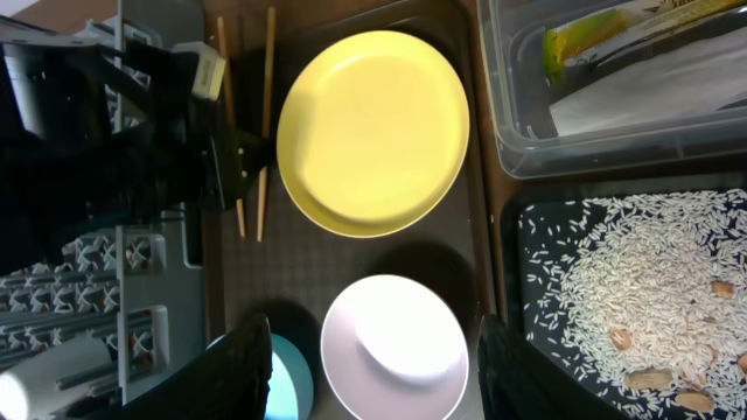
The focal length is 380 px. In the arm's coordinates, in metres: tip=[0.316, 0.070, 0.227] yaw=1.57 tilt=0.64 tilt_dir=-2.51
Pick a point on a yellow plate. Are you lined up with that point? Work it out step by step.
Yellow plate: at (375, 127)
Going straight down, the gripper lands at: (484, 272)
Offset right in the picture ≈ -0.096 m
Offset up in the picture ≈ 0.128 m
Picture right, in the arm's axes = (cos(yaw), sin(yaw)) = (cos(1.57), sin(1.57)) = (0.001, 1.000)
Picture up, in the arm's axes = (-sin(yaw), cos(yaw)) = (-1.000, 0.001)
Move = offset right * picture right + offset up * picture up = -0.096 * (0.001, 1.000) + 0.128 * (-1.000, 0.001) = (-0.128, -0.096) m
Goal = tip + move = (0.316, 0.070) + (-0.128, -0.096) = (0.188, -0.026) m
Distance to move = sqrt((-0.128)^2 + (-0.096)^2) = 0.160 m
Lined up (within 0.02 m)? 0.160 >= 0.02, so no
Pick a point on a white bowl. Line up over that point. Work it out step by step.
White bowl: at (395, 359)
Going straight down, the gripper lands at: (484, 272)
Offset right in the picture ≈ -0.075 m
Offset up in the picture ≈ -0.079 m
Picture right, in the arm's axes = (cos(yaw), sin(yaw)) = (cos(1.57), sin(1.57)) = (0.001, 1.000)
Picture up, in the arm's axes = (-sin(yaw), cos(yaw)) = (-1.000, 0.001)
Move = offset right * picture right + offset up * picture up = -0.075 * (0.001, 1.000) + (-0.079) * (-1.000, 0.001) = (0.079, -0.075) m
Goal = tip + move = (0.316, 0.070) + (0.079, -0.075) = (0.395, -0.005) m
Distance to move = sqrt(0.079^2 + (-0.075)^2) = 0.109 m
Already lined up (within 0.02 m)? 0.109 >= 0.02, so no
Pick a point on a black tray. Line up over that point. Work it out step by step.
Black tray: at (288, 273)
Going straight down, the gripper lands at: (484, 272)
Offset right in the picture ≈ -0.191 m
Offset up in the picture ≈ -0.011 m
Picture right, in the arm's axes = (cos(yaw), sin(yaw)) = (cos(1.57), sin(1.57)) = (0.001, 1.000)
Picture up, in the arm's axes = (-sin(yaw), cos(yaw)) = (-1.000, 0.001)
Move = offset right * picture right + offset up * picture up = -0.191 * (0.001, 1.000) + (-0.011) * (-1.000, 0.001) = (0.011, -0.191) m
Goal = tip + move = (0.316, 0.070) + (0.011, -0.191) = (0.327, -0.121) m
Distance to move = sqrt(0.011^2 + (-0.191)^2) = 0.191 m
Already lined up (within 0.02 m)? 0.191 >= 0.02, so no
